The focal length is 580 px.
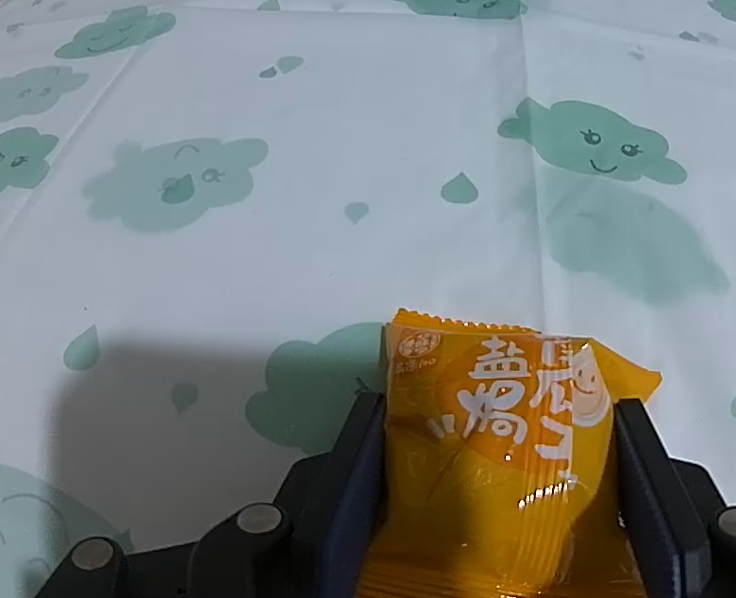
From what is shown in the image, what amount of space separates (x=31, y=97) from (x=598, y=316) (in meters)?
0.26

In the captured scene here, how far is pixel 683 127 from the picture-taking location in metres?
0.19

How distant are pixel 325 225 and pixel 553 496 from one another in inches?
4.18

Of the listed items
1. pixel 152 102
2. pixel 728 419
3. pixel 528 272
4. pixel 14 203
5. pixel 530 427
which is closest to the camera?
pixel 530 427

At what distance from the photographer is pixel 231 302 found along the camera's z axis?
156 millimetres

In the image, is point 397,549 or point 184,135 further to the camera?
point 184,135

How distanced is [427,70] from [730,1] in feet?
0.73

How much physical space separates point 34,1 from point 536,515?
40.6 centimetres

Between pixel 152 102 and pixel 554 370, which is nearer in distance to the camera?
pixel 554 370

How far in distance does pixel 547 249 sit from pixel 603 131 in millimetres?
66

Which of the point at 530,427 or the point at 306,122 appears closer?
the point at 530,427

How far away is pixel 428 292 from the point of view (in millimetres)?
154

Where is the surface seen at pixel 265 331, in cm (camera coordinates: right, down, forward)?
(-2.7, 0.9, 15.0)

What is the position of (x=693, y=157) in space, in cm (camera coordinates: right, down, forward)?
(11.7, -5.2, 18.3)

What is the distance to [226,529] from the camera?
0.08 m

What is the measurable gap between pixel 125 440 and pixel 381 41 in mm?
187

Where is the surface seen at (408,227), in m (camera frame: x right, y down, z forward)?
(0.012, -0.021, 0.168)

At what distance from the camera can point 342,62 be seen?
224 mm

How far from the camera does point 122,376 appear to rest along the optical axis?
0.473 ft

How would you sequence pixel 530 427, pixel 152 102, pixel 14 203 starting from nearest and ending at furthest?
pixel 530 427 < pixel 14 203 < pixel 152 102

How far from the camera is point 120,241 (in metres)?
0.17

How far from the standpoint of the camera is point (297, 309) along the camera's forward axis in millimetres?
154

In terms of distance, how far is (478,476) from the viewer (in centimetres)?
9.5
